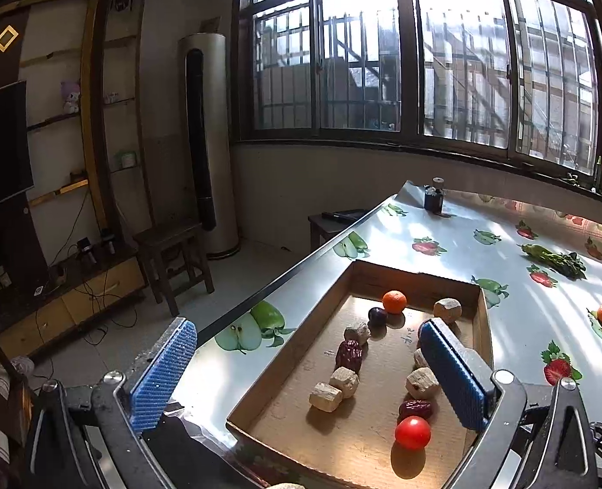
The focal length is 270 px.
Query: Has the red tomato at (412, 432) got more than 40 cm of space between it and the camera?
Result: No
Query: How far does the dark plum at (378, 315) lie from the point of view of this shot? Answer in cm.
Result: About 30.6 cm.
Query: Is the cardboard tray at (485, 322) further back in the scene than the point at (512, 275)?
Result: No
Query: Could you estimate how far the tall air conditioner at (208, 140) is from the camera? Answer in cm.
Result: Somewhere near 165.2 cm.
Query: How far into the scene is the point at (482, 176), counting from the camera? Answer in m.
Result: Around 1.095 m.
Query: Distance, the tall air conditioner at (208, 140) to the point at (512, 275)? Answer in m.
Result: Just about 1.809 m.
